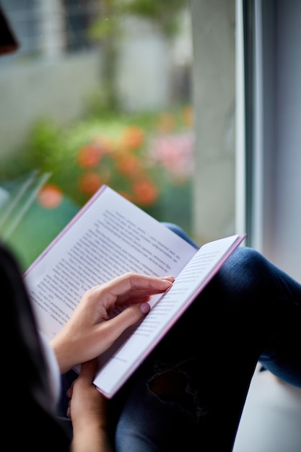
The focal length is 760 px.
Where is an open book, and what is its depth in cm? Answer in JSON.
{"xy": [111, 257], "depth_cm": 87.4}
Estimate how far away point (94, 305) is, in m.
0.786
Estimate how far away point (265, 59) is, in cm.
108.6
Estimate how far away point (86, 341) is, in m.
0.771
